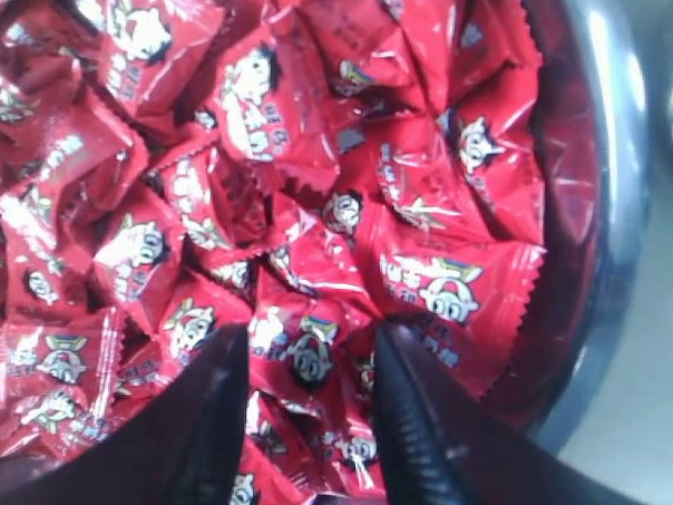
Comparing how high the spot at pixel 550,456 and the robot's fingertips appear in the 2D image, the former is lower.
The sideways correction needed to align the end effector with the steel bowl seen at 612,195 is 2.2 inches right.
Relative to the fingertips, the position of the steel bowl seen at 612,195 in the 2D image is higher.
